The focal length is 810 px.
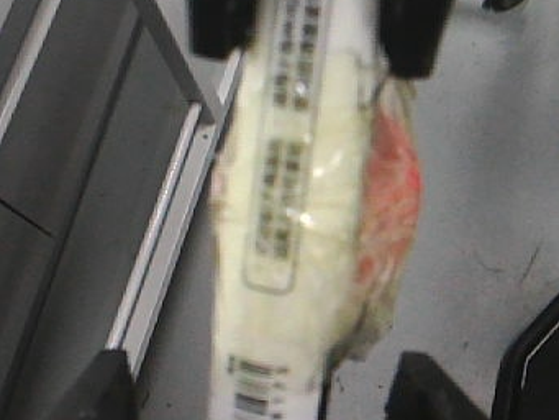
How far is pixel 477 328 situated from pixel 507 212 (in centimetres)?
16.1

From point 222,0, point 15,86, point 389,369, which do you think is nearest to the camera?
point 222,0

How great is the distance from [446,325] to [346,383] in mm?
147

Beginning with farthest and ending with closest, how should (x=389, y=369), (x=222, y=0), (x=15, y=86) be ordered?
1. (x=389, y=369)
2. (x=15, y=86)
3. (x=222, y=0)

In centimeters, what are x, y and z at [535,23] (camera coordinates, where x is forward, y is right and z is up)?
(115.4, 36.3, 26.5)

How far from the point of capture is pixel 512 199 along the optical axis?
1.086 m

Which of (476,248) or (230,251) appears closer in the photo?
(230,251)

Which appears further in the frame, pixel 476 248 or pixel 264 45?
pixel 476 248

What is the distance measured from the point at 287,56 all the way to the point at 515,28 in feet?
3.766

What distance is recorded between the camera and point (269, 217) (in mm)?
90

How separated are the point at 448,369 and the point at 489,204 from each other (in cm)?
22.7

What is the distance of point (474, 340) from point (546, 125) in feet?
1.018

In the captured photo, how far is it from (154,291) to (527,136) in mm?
636

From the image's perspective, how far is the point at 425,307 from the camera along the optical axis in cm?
105.8

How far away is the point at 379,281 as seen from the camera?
0.096 metres

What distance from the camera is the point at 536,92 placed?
1.123 m

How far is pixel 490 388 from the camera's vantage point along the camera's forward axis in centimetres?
101.4

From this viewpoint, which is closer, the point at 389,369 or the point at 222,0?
the point at 222,0

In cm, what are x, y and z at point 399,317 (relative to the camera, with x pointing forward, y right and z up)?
(105.9, 15.5, -13.9)

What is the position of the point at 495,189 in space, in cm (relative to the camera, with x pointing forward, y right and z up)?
(109.2, 29.0, 2.8)

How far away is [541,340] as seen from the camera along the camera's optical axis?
0.919m

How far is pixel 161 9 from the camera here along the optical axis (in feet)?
1.774

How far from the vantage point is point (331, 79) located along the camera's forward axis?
0.085 meters
